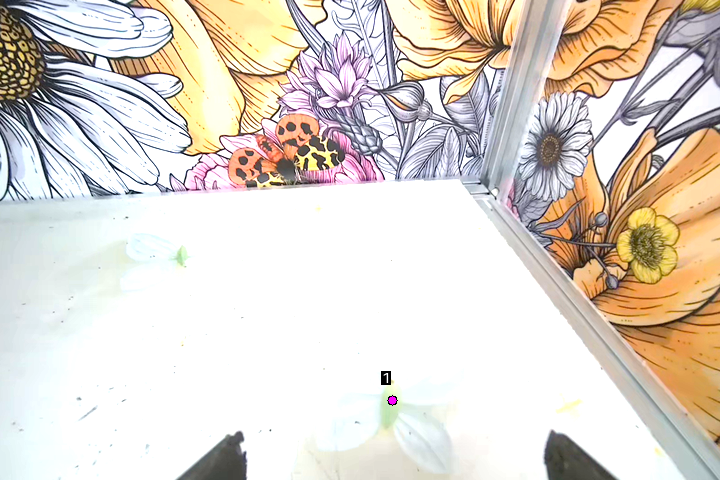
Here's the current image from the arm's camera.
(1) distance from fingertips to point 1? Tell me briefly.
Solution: Approximately 12 cm.
